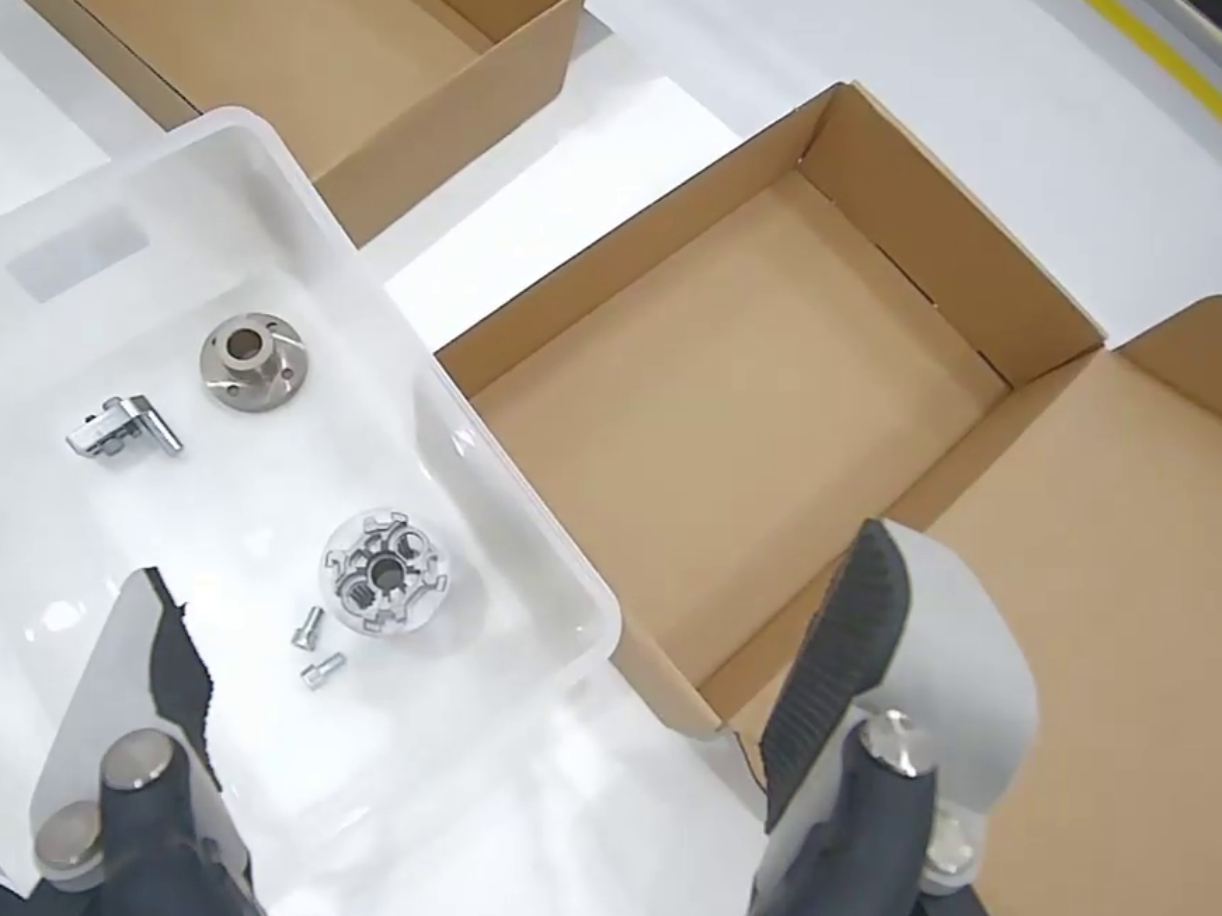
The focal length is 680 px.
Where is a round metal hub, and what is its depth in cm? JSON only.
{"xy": [256, 359], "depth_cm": 34.8}
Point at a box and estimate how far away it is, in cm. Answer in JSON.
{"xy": [1204, 523], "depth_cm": 31.1}
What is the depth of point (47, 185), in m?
0.382
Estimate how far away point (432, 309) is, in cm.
38.9
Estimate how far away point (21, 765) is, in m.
0.304
